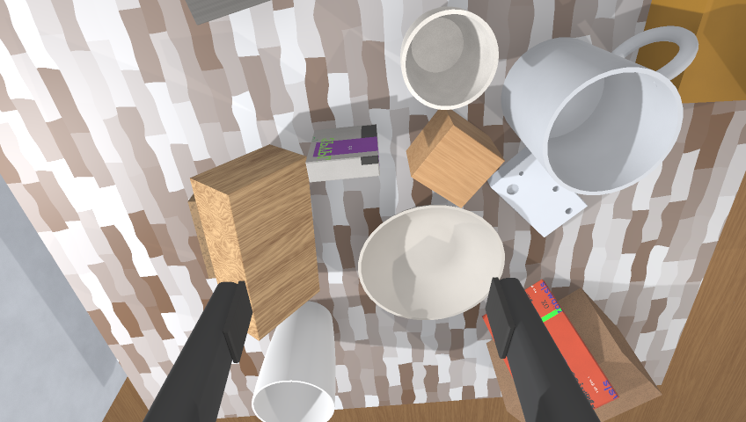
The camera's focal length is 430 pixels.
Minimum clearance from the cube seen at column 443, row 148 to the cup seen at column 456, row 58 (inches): 0.7
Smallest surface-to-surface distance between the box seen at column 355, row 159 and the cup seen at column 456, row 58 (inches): 2.0
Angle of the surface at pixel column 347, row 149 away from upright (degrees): 0
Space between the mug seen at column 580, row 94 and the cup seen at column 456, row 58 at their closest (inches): 1.3
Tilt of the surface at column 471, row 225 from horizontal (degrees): 45
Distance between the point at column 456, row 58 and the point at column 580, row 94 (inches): 4.5
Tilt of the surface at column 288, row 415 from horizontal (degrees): 89
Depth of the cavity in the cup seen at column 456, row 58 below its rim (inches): 2.4
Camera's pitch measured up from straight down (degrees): 32
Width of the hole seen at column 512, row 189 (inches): 0.5
